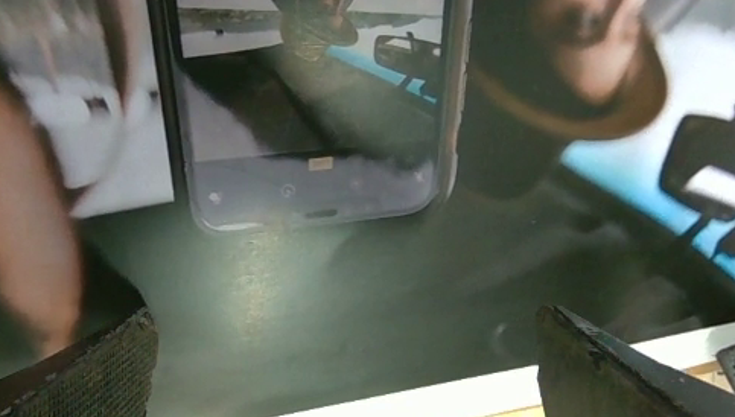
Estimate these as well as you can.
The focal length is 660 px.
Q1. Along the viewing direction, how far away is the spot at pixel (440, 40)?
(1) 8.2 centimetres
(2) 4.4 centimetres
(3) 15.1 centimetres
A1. (3) 15.1 centimetres

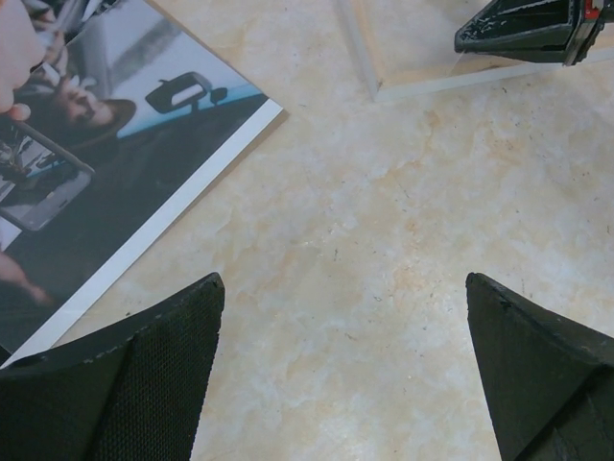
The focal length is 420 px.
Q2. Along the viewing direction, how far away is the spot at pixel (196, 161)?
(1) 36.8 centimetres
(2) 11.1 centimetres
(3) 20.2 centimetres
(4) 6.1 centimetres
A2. (1) 36.8 centimetres

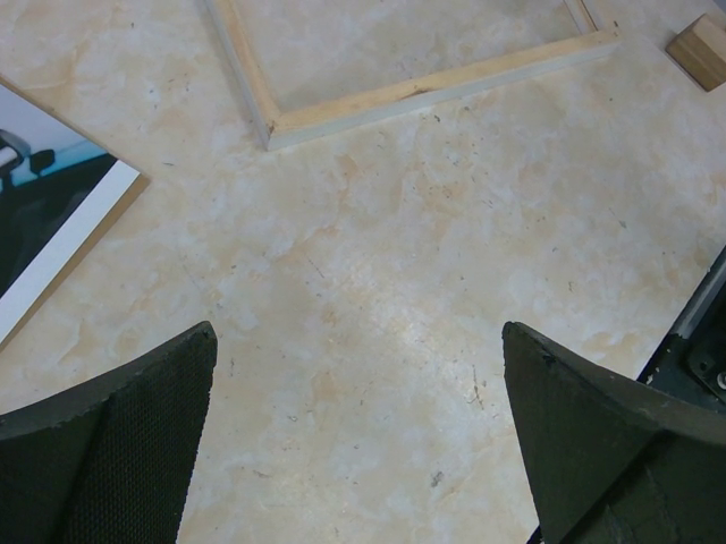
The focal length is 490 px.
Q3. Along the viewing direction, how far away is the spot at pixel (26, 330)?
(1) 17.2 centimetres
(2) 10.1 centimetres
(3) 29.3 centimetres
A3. (3) 29.3 centimetres

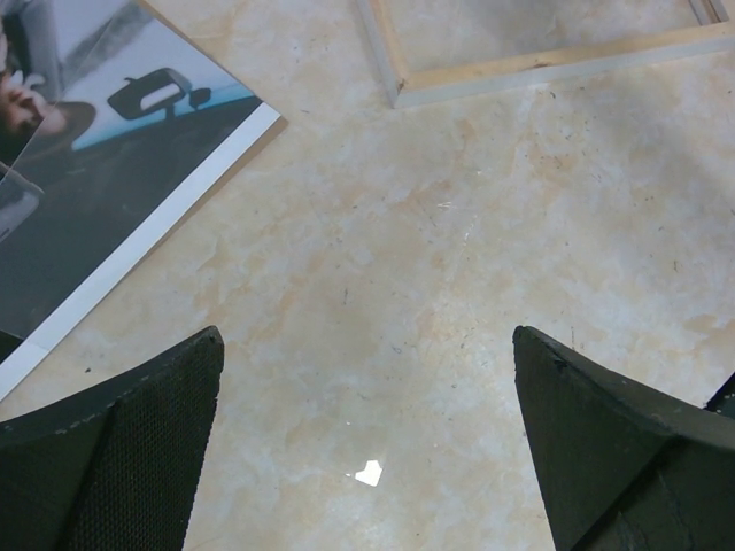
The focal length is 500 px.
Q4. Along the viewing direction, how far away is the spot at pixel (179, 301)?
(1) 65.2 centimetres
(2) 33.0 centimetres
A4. (2) 33.0 centimetres

